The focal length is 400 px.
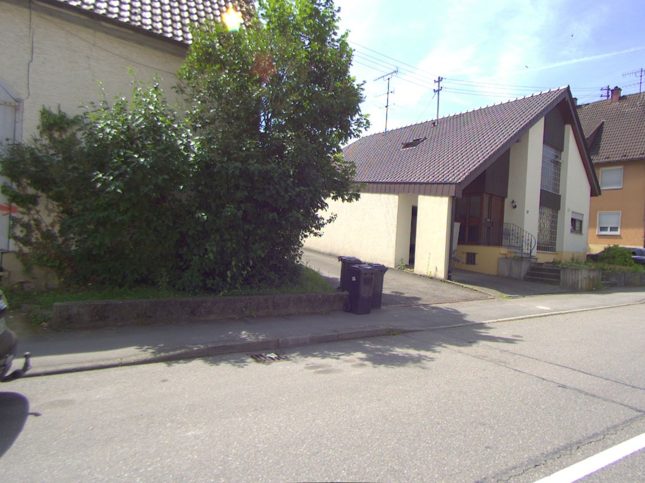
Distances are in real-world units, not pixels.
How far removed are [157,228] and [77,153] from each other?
1.71 meters

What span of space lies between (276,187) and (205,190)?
4.02ft

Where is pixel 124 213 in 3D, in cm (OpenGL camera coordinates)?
(-319, 44, -657)

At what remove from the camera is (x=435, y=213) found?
42.4 ft

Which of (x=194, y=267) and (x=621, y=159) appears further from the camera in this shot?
(x=621, y=159)

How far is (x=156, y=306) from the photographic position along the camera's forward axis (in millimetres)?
6404

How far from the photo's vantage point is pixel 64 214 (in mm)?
7535

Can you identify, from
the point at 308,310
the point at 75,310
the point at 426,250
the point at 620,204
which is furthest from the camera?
the point at 620,204

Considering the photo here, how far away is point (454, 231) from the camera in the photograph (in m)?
15.8

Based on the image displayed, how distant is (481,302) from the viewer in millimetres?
9534

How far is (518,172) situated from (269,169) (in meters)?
13.5

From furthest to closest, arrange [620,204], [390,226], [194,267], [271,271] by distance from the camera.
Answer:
[620,204], [390,226], [271,271], [194,267]

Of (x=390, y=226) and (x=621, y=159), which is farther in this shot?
(x=621, y=159)

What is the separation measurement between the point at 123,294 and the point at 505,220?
15237 millimetres

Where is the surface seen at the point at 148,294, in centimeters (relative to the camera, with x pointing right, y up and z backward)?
(-294, -86, -686)

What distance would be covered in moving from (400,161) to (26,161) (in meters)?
13.1

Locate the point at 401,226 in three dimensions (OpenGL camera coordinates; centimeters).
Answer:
(301, 55, -1506)

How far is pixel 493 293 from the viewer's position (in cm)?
1075

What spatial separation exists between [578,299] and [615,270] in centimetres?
636

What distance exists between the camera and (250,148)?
7.82m

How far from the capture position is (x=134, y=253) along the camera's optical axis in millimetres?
7025

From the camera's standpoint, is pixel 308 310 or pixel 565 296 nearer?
pixel 308 310

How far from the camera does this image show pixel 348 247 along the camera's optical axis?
17356 millimetres
